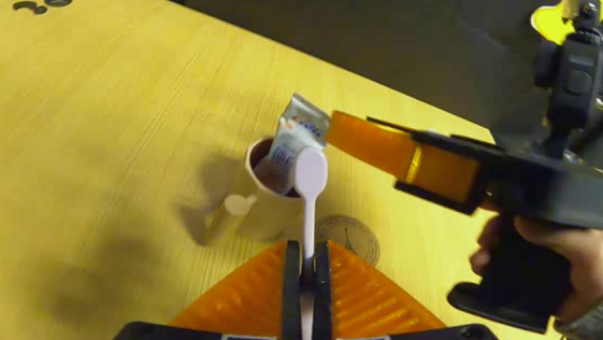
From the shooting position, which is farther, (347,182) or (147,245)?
(347,182)

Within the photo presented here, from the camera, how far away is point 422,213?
0.489m

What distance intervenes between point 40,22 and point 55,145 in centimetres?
28.2

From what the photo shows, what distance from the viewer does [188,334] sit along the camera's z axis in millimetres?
77

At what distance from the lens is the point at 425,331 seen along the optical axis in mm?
77

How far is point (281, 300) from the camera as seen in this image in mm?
104

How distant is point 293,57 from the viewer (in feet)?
2.010

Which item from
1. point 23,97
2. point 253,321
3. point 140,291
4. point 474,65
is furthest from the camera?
point 474,65

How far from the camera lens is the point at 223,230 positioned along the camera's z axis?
29.5 centimetres

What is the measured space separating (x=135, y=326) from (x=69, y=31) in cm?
53.7

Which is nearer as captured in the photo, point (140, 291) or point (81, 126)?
point (140, 291)

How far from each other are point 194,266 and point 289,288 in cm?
23.7

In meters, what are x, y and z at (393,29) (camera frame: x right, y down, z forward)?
(0.166, -0.276, 0.545)

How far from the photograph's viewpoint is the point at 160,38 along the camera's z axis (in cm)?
49.1

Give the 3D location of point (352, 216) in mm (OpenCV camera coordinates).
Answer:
(63, 69, 435)

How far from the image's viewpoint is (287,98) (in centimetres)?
53.0

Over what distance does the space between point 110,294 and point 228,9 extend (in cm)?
54.3

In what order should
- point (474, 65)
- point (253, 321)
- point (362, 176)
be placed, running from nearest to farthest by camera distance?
point (253, 321)
point (362, 176)
point (474, 65)

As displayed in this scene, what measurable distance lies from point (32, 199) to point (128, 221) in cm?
10.6

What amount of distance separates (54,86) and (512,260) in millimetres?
502

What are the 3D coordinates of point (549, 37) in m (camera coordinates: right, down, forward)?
(0.480, -0.257, 0.486)

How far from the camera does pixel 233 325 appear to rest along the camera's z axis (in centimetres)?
9.0

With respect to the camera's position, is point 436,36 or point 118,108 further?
point 436,36
